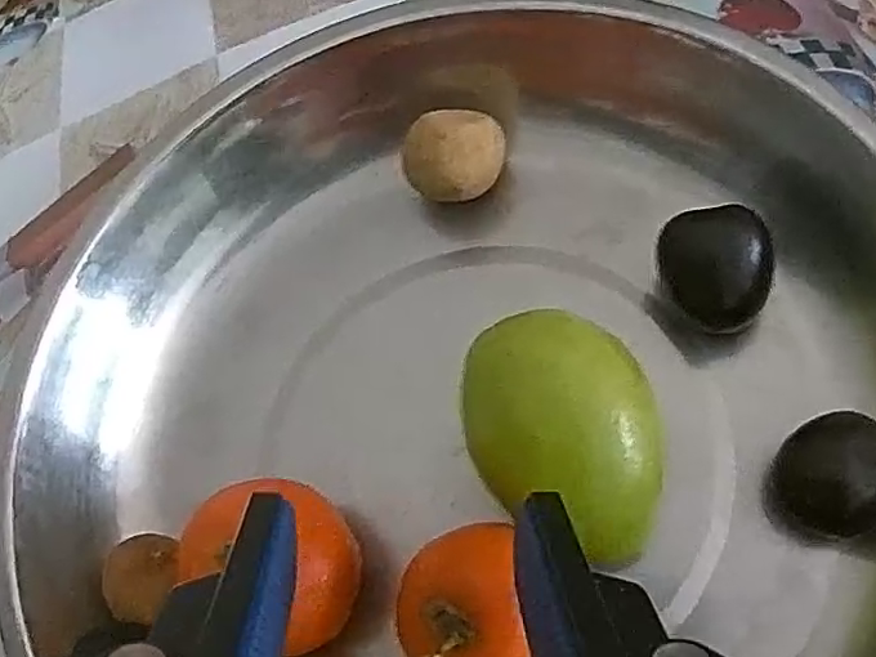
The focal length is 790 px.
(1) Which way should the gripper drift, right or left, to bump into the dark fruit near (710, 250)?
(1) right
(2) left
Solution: 1
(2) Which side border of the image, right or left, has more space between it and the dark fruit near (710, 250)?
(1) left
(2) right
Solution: 1
